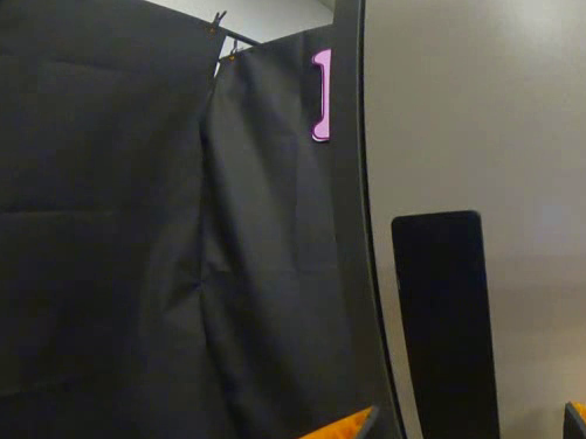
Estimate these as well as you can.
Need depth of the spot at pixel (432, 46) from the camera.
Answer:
The spot at pixel (432, 46) sits 15.7 cm from the camera.
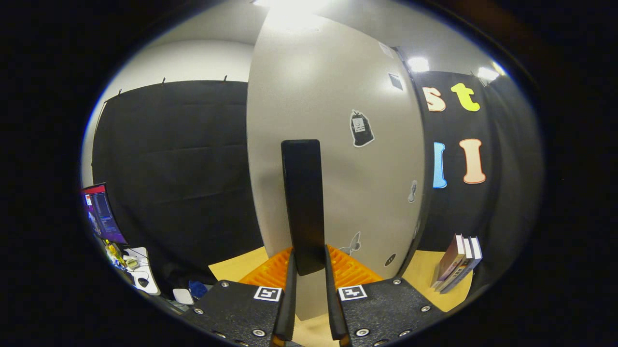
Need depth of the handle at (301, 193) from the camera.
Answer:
The handle at (301, 193) sits 12.5 cm from the camera.
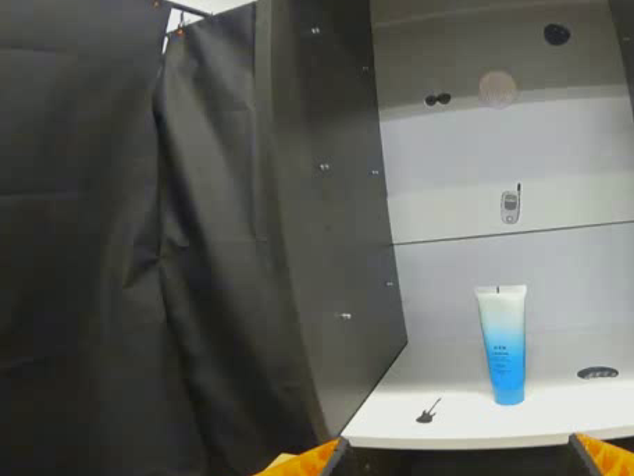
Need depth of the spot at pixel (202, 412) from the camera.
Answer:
The spot at pixel (202, 412) sits 104.0 cm from the camera.
